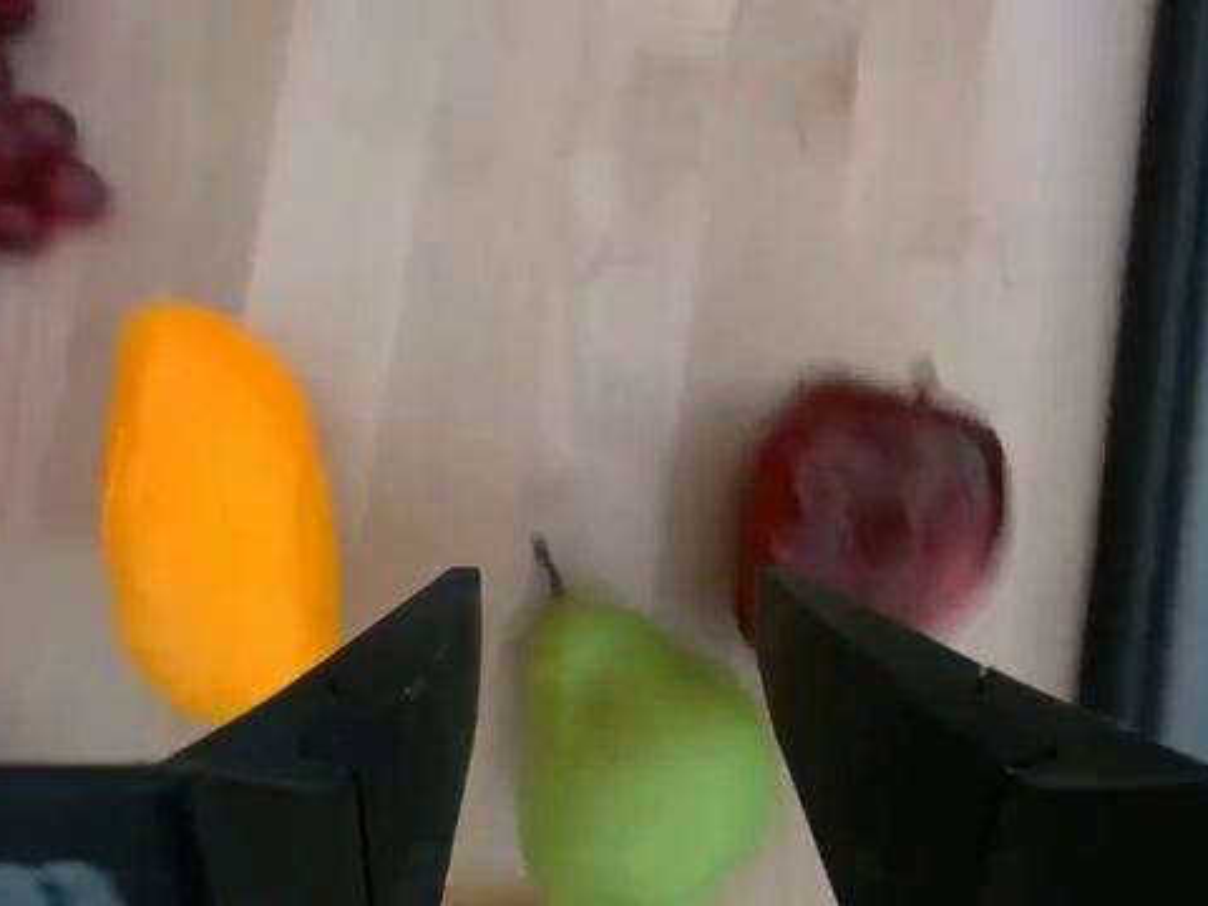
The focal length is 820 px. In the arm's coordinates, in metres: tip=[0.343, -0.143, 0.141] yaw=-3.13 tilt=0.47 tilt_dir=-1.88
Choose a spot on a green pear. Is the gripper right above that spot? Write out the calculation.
Green pear: pixel (640, 753)
Spot straight below the gripper: (496, 557)
Gap right in the image ~ 0.029 m
Gap up in the image ~ -0.046 m
Image right, in the arm's axes = (cos(yaw), sin(yaw)) = (cos(-3.13), sin(-3.13)) = (-1.000, -0.012)
Image up, in the arm's axes = (-sin(yaw), cos(yaw)) = (0.012, -1.000)
Move = gap right * image right + gap up * image up = 0.029 * (-1.000, -0.012) + (-0.046) * (0.012, -1.000) = (-0.030, 0.046) m
Target = tip + move = (0.343, -0.143) + (-0.030, 0.046) = (0.313, -0.097) m
Distance to move = sqrt((-0.030)**2 + 0.046**2) = 0.055 m
Lined up (within 0.02 m)? 0.055 >= 0.02, so no
